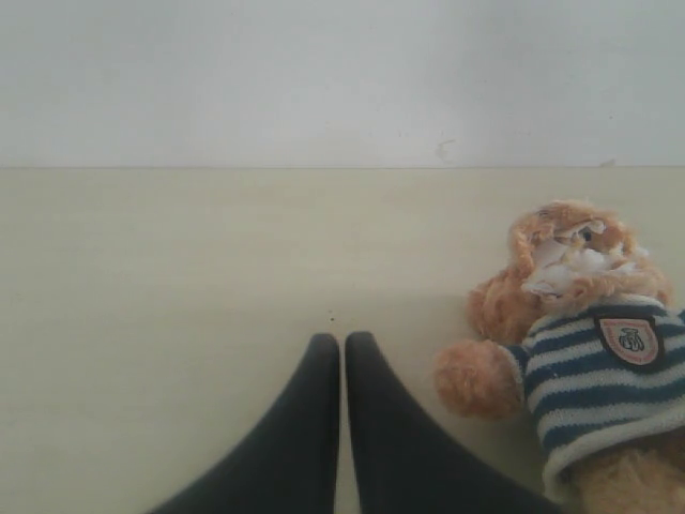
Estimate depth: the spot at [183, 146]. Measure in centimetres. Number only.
66.9

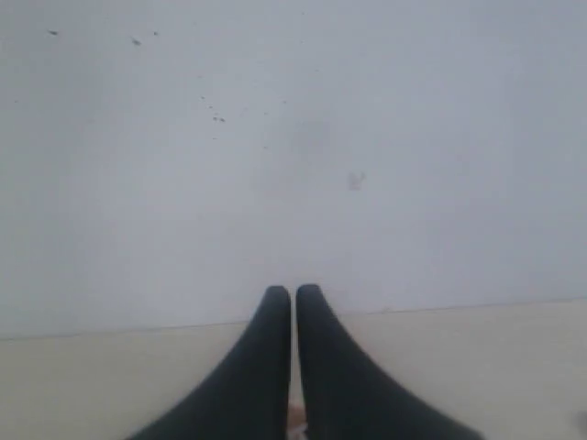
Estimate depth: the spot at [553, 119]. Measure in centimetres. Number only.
73.3

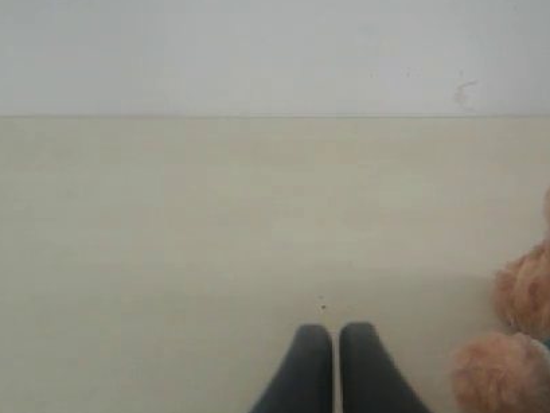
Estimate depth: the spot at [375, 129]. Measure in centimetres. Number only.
65.5

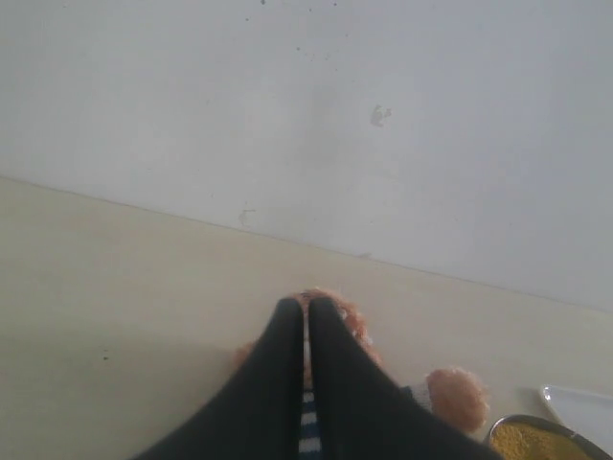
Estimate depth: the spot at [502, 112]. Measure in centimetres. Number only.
71.0

